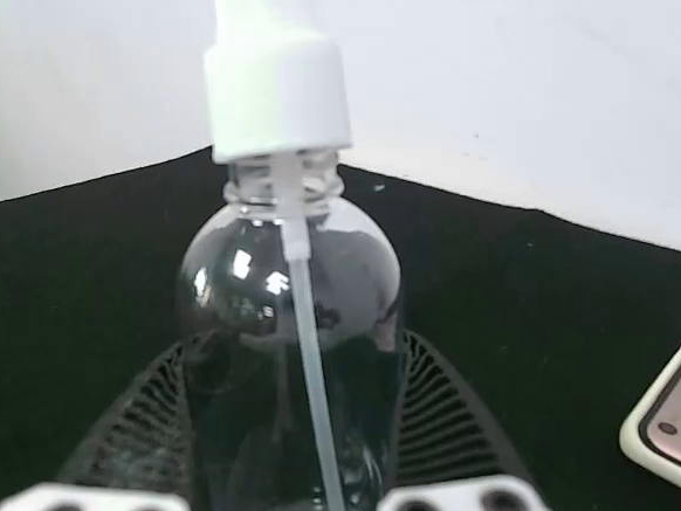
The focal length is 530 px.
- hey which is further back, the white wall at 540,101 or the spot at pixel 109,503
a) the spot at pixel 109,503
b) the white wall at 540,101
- b) the white wall at 540,101
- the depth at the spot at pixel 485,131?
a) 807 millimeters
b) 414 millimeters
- b) 414 millimeters
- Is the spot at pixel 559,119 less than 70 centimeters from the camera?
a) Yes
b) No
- a) Yes
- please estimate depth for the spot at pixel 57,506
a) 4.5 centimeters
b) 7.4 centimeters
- b) 7.4 centimeters
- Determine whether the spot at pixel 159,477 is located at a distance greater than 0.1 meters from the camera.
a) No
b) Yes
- a) No
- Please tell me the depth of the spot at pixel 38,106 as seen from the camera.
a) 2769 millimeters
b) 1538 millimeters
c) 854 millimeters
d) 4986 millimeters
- c) 854 millimeters
